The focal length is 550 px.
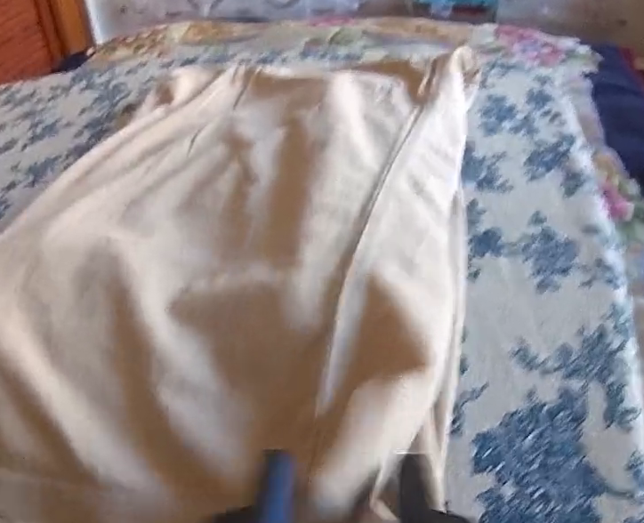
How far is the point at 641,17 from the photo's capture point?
1759mm

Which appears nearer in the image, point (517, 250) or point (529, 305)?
point (529, 305)

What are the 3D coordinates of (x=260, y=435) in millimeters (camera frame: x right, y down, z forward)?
(-19, 53, 163)

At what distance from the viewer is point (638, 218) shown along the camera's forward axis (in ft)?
2.31

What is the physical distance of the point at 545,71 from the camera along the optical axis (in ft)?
1.44

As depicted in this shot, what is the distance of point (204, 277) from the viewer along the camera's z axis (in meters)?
0.22

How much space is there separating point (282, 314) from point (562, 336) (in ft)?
0.39

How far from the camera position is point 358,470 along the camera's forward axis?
11.7 centimetres

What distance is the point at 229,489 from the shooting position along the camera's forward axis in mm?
153

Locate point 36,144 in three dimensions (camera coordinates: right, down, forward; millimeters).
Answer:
(-247, -107, 425)

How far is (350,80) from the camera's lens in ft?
1.12

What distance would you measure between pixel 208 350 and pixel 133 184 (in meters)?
0.14

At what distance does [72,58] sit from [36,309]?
4.892 feet

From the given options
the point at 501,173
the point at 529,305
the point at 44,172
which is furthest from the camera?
the point at 44,172

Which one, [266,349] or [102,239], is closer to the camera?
[266,349]

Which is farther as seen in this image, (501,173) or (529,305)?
(501,173)

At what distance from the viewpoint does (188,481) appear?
0.16 meters

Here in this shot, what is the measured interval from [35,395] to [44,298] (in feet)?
0.16

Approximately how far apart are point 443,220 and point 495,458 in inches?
4.09

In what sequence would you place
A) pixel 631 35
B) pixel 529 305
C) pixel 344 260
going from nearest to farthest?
pixel 344 260 → pixel 529 305 → pixel 631 35

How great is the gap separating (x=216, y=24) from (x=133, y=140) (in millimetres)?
1346

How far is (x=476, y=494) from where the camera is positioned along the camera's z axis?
0.17m

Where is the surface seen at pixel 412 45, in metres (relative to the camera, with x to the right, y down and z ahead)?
(0.216, -0.534, 1.265)
